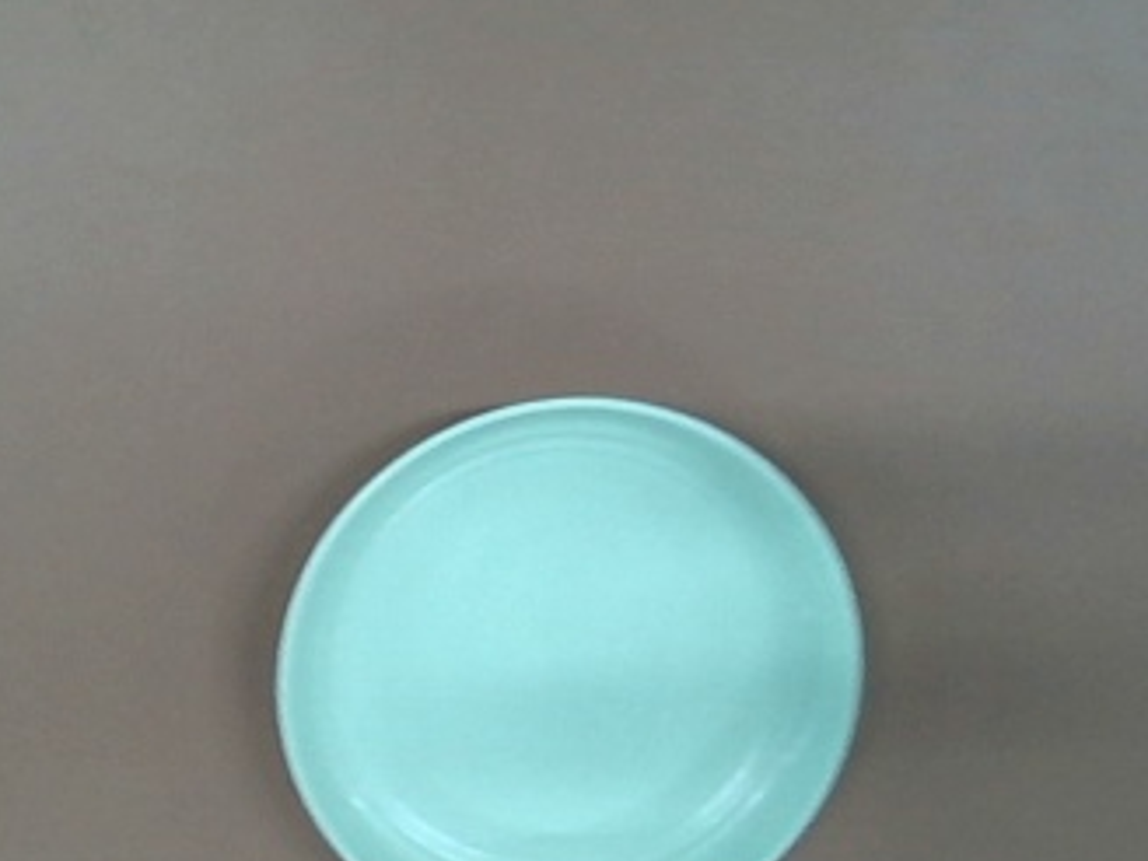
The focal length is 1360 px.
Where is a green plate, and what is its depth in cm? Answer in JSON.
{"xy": [572, 642], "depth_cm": 47.8}
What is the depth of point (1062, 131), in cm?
44.4
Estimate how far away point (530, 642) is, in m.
0.478
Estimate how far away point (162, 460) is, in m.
0.462
